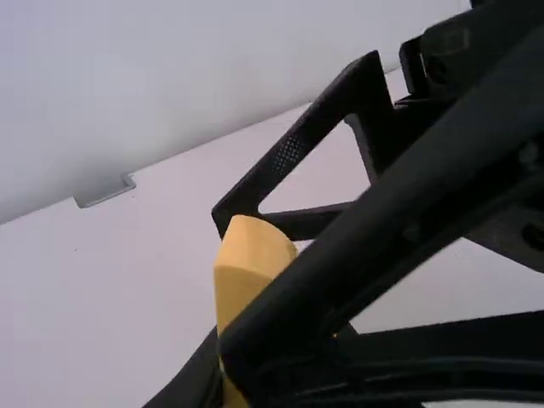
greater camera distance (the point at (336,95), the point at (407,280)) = The point at (407,280)
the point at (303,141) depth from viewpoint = 0.111 m
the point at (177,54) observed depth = 0.399 m
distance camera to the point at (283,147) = 0.110 m
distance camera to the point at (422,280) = 0.307 m
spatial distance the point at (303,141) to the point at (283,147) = 0.007 m
